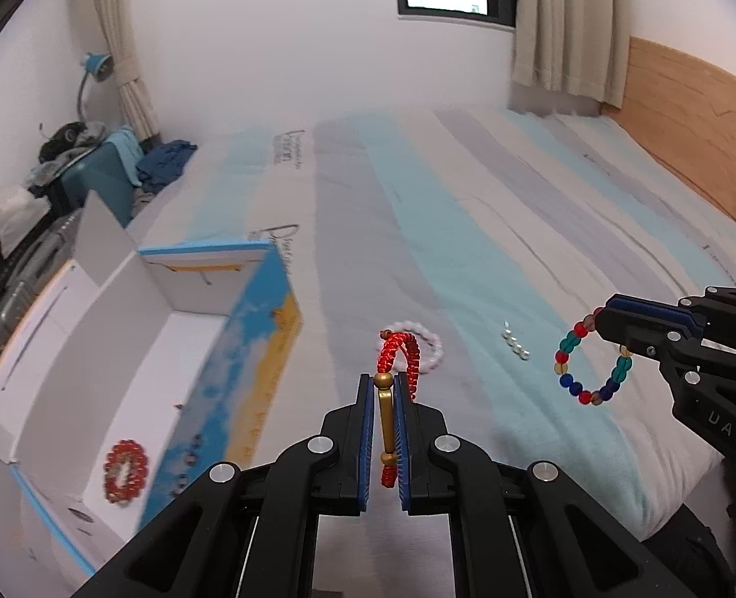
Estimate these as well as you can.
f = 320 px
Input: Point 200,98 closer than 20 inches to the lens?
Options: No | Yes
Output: No
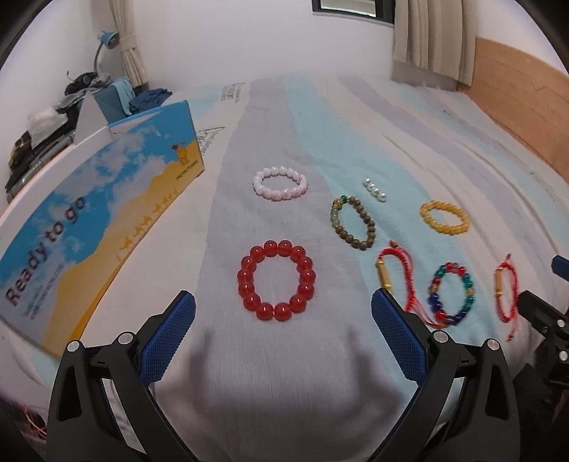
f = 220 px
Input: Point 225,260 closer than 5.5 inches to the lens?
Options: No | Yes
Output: No
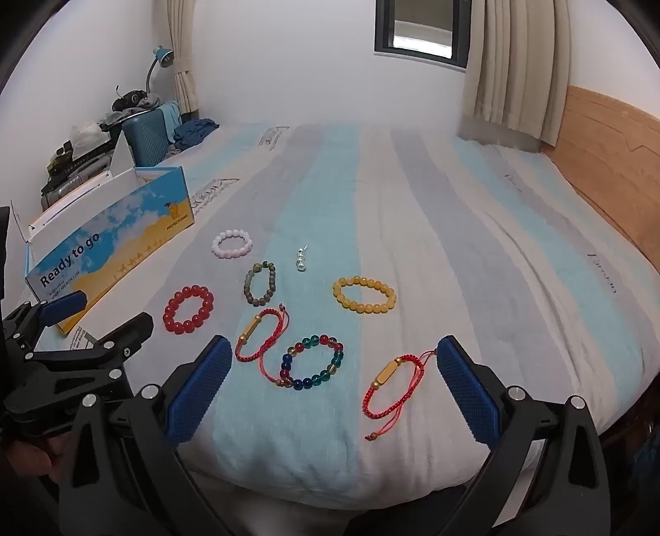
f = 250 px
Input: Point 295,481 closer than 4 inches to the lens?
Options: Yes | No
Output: No
